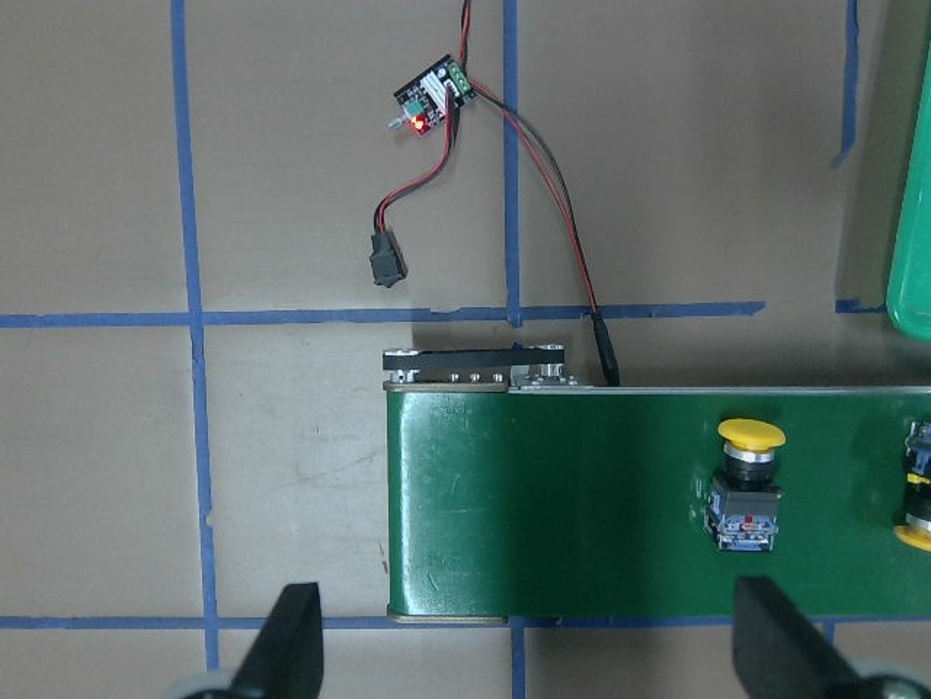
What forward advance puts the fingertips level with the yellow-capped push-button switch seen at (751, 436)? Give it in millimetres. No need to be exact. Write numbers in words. Two hundred fifty-nine millimetres.
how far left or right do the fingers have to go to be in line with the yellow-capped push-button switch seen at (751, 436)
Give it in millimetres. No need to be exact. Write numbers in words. Right one hundred sixty-four millimetres.
